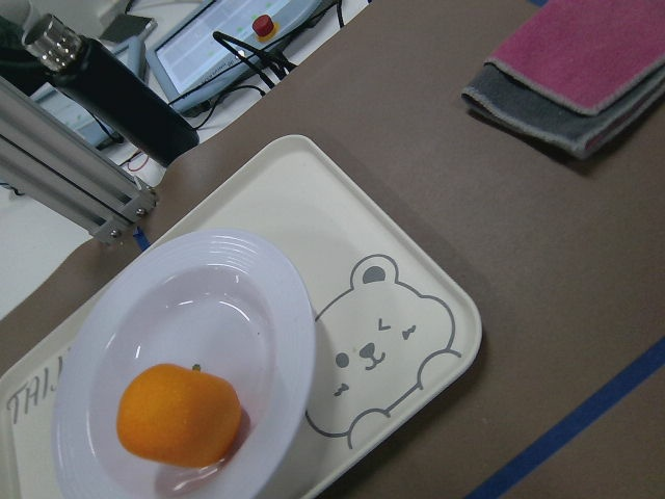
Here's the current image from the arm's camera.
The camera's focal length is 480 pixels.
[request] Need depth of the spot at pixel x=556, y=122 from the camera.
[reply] Roughly 33.4 cm from the viewpoint.
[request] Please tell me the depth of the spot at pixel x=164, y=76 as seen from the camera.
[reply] 70.5 cm from the camera.
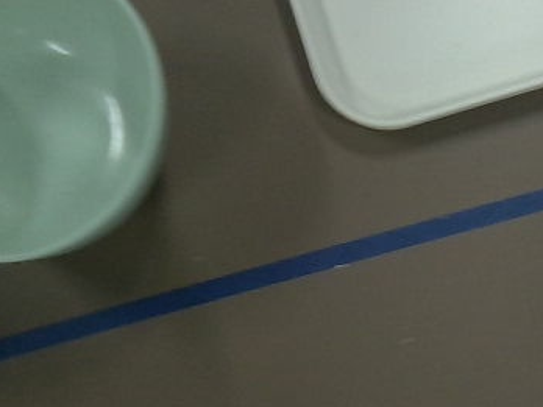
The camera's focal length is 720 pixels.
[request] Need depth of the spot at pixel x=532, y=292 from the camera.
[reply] Roughly 33.8 cm from the viewpoint.
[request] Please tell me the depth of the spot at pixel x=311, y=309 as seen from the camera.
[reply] 34.9 cm from the camera.
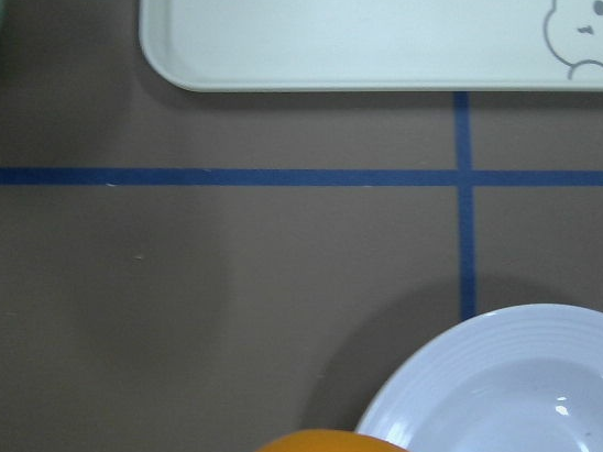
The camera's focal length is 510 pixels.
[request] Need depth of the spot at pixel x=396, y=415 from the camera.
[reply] Roughly 25.1 cm from the viewpoint.
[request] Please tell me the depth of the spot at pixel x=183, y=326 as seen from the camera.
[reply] 27.5 cm from the camera.
